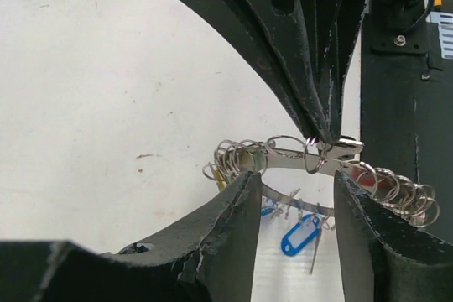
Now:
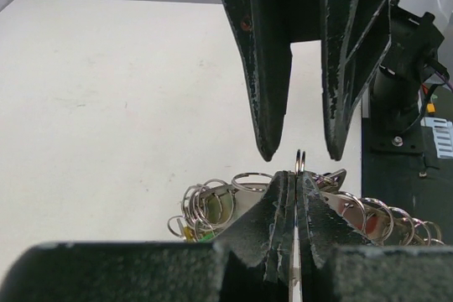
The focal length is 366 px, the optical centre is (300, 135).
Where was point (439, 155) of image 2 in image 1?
[444, 55]
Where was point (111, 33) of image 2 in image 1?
out of view
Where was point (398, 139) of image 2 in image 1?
[400, 38]
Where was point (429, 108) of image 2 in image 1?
[436, 1]
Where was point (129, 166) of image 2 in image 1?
[111, 75]
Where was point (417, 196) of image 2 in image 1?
[418, 100]
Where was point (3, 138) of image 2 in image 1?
out of view
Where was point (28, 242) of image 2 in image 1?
[18, 159]
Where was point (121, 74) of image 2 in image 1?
out of view
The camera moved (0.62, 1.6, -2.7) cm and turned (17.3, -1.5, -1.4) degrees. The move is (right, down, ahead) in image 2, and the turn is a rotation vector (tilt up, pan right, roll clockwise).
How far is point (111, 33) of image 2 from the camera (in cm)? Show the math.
Match in image 1: out of view, so can't triangulate
Depth ≈ 62.9 cm
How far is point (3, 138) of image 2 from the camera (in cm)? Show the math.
Match in image 1: out of view, so can't triangulate
Depth ≈ 48.4 cm
